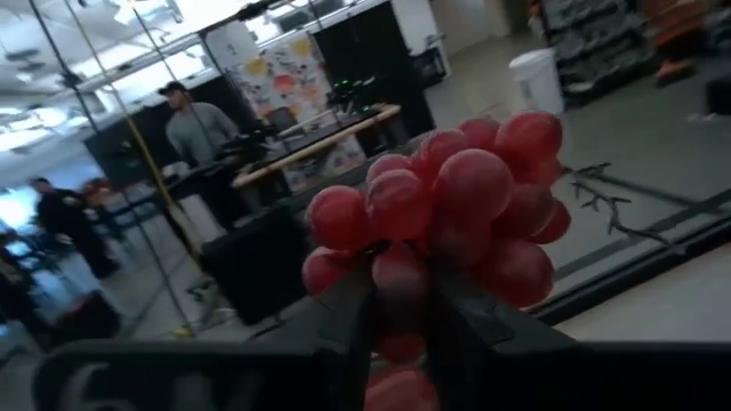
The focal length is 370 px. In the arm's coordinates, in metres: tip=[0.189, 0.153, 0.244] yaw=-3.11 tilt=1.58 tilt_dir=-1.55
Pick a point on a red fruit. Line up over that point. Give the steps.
Red fruit: at (400, 198)
Where the gripper would land: (402, 273)
Gap right in the picture ≈ 0.007 m
Gap up in the picture ≈ -0.006 m (as if seen from straight overhead; perspective puts the point's pixel above the landing spot)
Picture right, in the arm's axes = (cos(yaw), sin(yaw)) = (cos(-3.11), sin(-3.11)) = (-1.000, -0.032)
Picture up, in the arm's axes = (-sin(yaw), cos(yaw)) = (0.032, -1.000)
Move = gap right × picture right + gap up × picture up = 0.007 × (-1.000, -0.032) + (-0.006) × (0.032, -1.000) = (-0.007, 0.006) m
Goal = tip + move = (0.189, 0.153) + (-0.007, 0.006) = (0.182, 0.159) m
Length of the move = √((-0.007)² + 0.006²) = 0.009 m
Lined up before moving (within 0.02 m)? 0.009 < 0.02, so yes
